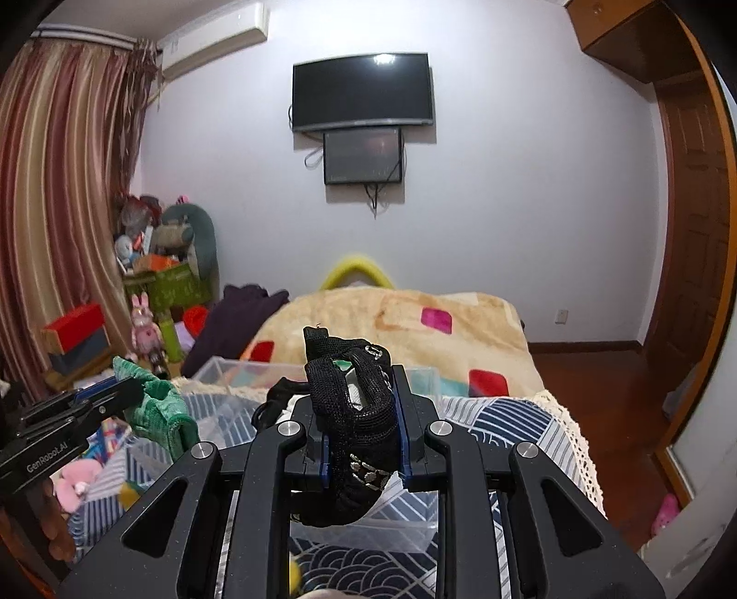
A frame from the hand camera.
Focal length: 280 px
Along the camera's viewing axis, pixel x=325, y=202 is 1.45 m out.
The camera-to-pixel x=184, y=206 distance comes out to 1.46 m.
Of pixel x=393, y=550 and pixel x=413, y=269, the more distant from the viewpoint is pixel x=413, y=269.
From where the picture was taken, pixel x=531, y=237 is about 1.34 m away.
